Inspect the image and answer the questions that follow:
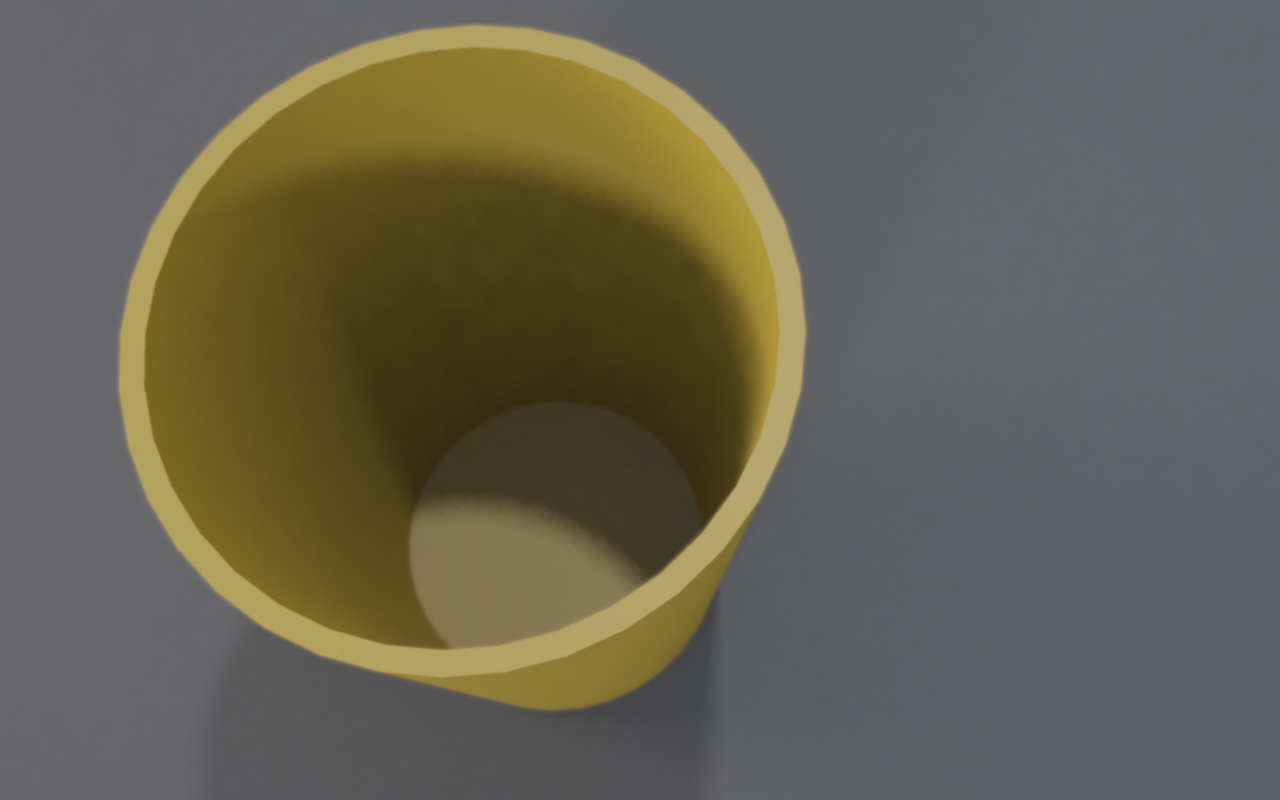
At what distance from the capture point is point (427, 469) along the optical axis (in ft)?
1.028

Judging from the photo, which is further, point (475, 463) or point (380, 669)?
point (475, 463)

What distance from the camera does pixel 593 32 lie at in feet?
1.132

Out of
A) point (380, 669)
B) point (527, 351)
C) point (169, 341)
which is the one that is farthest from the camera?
point (527, 351)

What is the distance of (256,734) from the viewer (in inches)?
12.11

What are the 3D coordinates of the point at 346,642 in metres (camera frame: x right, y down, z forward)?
(-0.033, 0.027, 0.201)

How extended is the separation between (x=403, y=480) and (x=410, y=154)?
0.261 feet

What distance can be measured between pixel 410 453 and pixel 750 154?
86mm

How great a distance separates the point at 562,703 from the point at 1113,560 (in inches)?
3.85

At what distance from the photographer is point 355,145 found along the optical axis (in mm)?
235

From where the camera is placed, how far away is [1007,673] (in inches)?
11.92

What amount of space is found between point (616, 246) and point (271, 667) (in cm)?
10.4

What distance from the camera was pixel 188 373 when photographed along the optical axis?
0.738ft

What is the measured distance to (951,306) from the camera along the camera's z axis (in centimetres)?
32.3

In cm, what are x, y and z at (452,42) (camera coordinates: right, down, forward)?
(-2.3, -4.4, 22.3)

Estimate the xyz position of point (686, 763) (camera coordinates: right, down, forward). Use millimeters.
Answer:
(8, 61, 302)

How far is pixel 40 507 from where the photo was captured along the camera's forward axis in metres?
0.323

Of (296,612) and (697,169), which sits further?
(697,169)

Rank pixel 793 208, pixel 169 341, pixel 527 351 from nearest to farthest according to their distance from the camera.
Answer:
1. pixel 169 341
2. pixel 527 351
3. pixel 793 208

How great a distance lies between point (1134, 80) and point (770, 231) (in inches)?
5.88

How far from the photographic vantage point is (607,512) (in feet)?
1.022

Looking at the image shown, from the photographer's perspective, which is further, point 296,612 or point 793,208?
point 793,208

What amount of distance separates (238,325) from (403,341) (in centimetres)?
4.6
